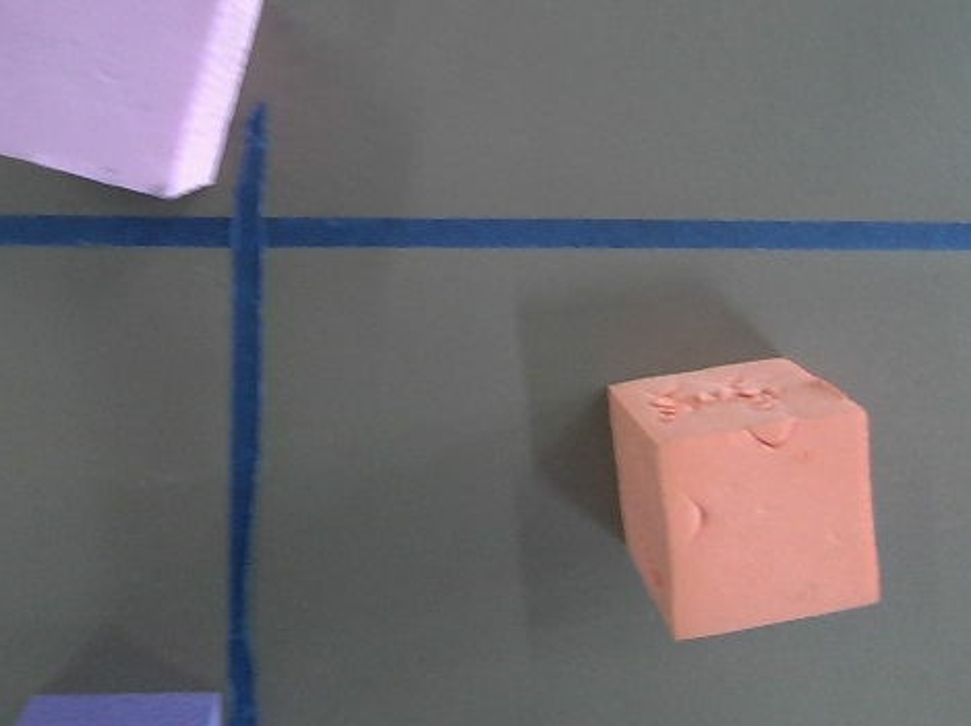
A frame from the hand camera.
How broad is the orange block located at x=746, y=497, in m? roughly 0.078 meters
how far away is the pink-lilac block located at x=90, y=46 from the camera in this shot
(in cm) roughly 23.3 centimeters
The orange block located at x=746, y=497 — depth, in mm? roughly 264 millimeters
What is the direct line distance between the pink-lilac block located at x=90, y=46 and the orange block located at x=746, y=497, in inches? roughly 8.1 inches
